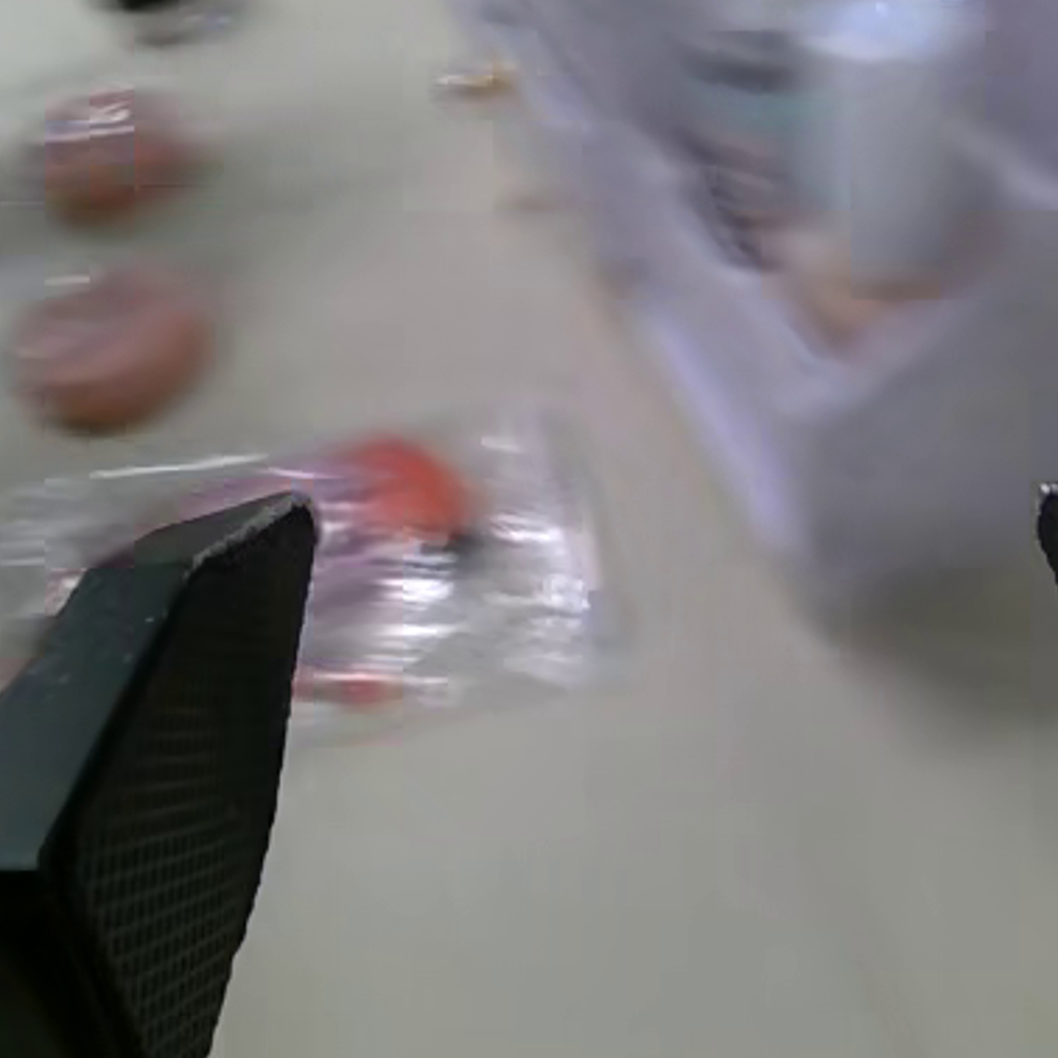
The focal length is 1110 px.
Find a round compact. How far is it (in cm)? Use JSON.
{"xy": [107, 351], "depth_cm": 29.7}
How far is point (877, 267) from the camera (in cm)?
17.8
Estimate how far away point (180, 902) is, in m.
0.067
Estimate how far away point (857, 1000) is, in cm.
16.7
